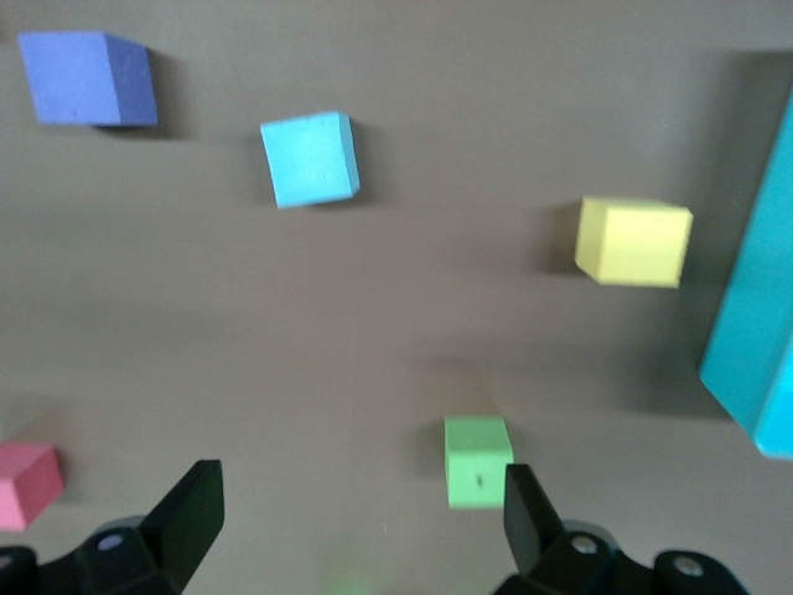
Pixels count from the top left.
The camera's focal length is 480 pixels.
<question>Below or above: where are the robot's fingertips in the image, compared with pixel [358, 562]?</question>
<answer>above</answer>
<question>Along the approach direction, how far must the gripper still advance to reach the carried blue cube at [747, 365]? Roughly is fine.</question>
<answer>24 centimeters</answer>
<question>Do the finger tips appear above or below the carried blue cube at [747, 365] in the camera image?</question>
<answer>below</answer>
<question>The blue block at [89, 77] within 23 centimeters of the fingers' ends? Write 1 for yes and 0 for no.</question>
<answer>0</answer>
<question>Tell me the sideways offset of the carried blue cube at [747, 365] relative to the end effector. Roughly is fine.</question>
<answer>31 centimeters right</answer>
